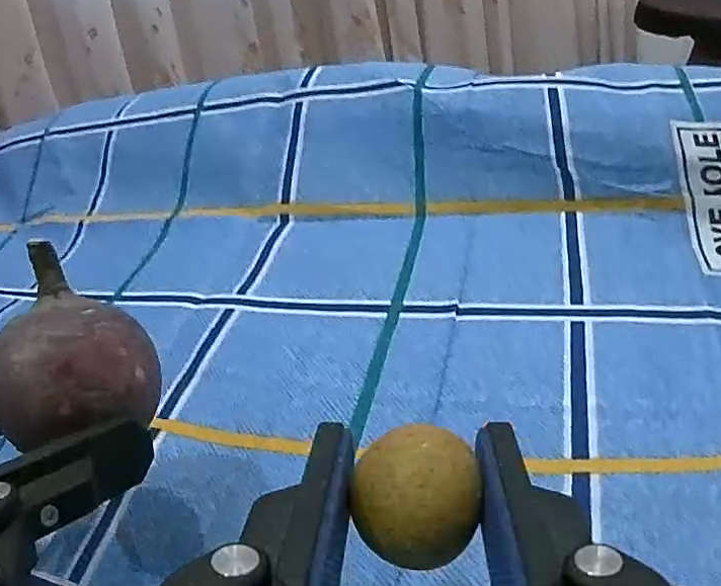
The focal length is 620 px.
Would you say the small yellow-brown round fruit near (417, 496) lies more than 2 inches from where the camera is? -> yes
distance from camera to the point at (666, 547)? A rough figure will do. -> 6 inches.
Kindly provide the distance between the small yellow-brown round fruit near (417, 496) and the point at (641, 290). A rough figure will do. -> Just about 7 inches.
Can you tell me which is farther away, the point at (79, 527) or the point at (705, 481)? -> the point at (79, 527)
Give me the depth of the point at (247, 438). A rough figure will do. -> About 9 inches.
What's the distance from my viewpoint to the point at (245, 138)? A rough figure will do. -> The depth is 15 inches.
What's the camera depth reading for the point at (403, 158)? A rough figure will do. -> Somewhere near 13 inches.
How far off is the point at (641, 290) from whoever took this picture? A rough figure will do. -> About 10 inches from the camera.
